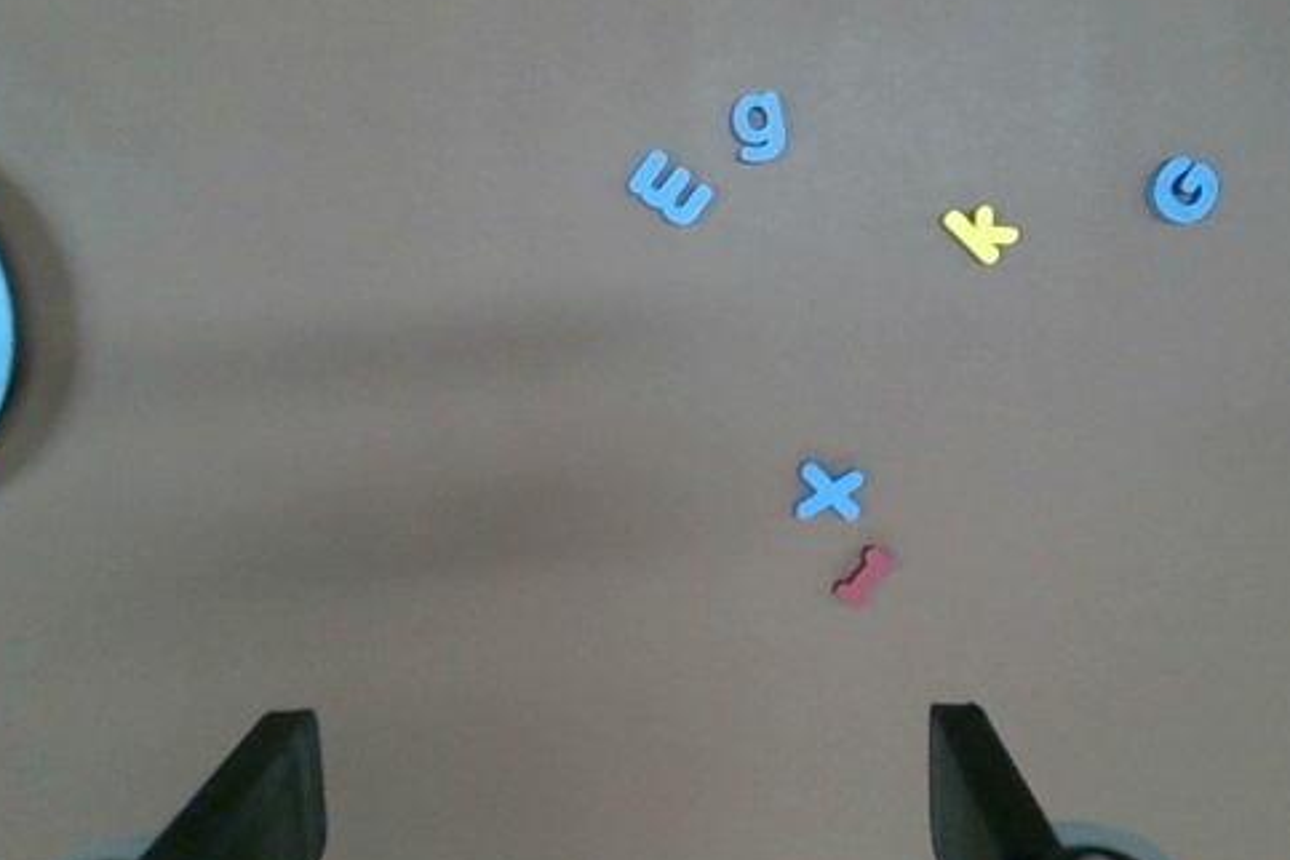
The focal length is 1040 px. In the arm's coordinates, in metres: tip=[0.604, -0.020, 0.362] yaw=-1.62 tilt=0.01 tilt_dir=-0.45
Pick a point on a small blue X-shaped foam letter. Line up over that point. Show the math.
Small blue X-shaped foam letter: at (829, 490)
Going straight down, the gripper lands at: (663, 391)
Error right in the picture ≈ 0.083 m
Error up in the picture ≈ -0.051 m
Picture right, in the arm's axes = (cos(yaw), sin(yaw)) = (cos(-1.62), sin(-1.62)) = (-0.049, -0.999)
Picture up, in the arm's axes = (-sin(yaw), cos(yaw)) = (0.999, -0.049)
Move = error right × picture right + error up × picture up = 0.083 × (-0.049, -0.999) + (-0.051) × (0.999, -0.049) = (-0.055, -0.080) m
Goal = tip + move = (0.604, -0.020) + (-0.055, -0.080) = (0.549, -0.100) m
Length of the move = √((-0.055)² + (-0.080)²) = 0.097 m
Already lined up (within 0.02 m)? 0.097 ≥ 0.02, so no
